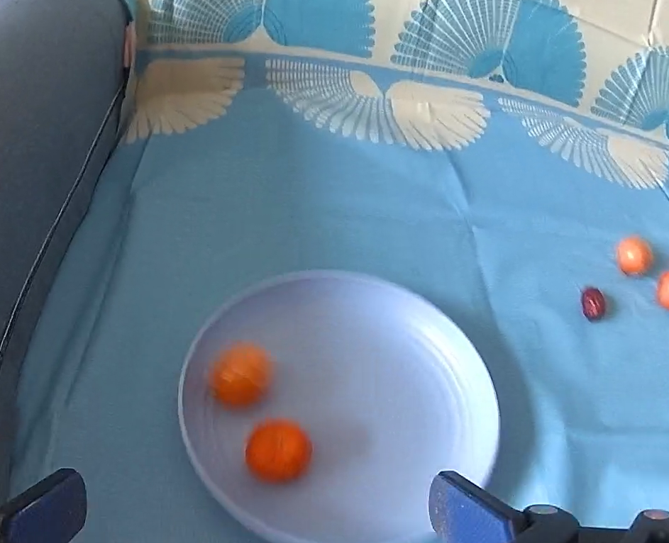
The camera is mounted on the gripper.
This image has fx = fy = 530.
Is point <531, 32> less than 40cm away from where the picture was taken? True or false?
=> False.
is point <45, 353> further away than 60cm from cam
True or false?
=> False.
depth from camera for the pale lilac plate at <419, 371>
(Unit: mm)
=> 349
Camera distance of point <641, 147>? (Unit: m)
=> 0.660
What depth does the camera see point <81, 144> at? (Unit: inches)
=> 16.5
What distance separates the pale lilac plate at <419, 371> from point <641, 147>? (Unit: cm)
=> 56.1
